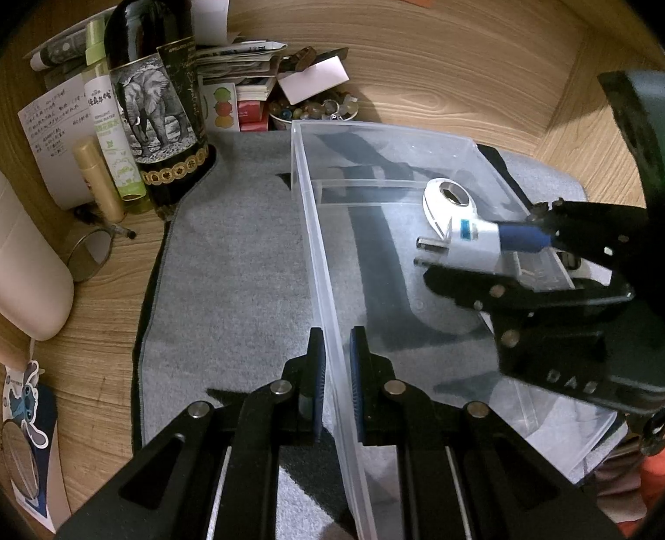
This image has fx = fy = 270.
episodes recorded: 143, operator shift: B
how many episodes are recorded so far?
143 episodes
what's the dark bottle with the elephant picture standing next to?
a slim bottle with green liquid
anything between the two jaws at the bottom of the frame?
just the rim/side wall of the clear bin
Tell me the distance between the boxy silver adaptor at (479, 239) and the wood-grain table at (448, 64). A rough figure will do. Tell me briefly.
Straight line: 33 centimetres.
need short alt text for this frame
Robot arms working at a clear plastic bin
